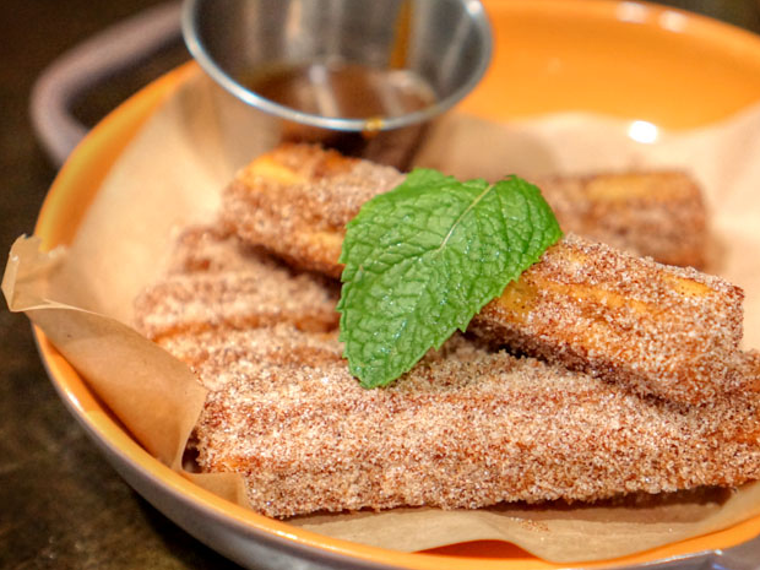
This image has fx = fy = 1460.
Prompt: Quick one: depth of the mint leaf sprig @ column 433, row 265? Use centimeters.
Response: I'd say 22.8 centimeters.

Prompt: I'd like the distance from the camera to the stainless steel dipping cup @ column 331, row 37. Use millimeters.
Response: The camera is 314 millimeters from the stainless steel dipping cup @ column 331, row 37.

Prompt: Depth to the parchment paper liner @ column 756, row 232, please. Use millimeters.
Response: Its depth is about 289 millimeters.

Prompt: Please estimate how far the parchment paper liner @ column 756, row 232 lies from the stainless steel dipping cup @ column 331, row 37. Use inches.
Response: Somewhere around 3.9 inches.

